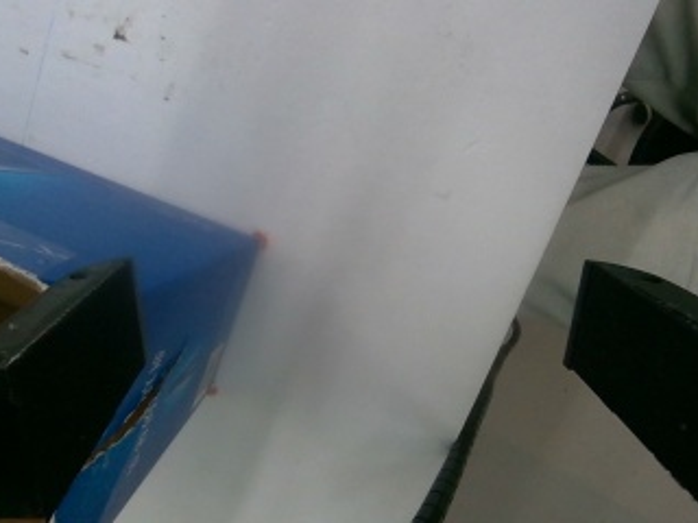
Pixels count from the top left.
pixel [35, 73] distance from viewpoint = 0.253 meters.
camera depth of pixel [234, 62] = 0.250 meters.
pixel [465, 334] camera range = 0.270 meters.
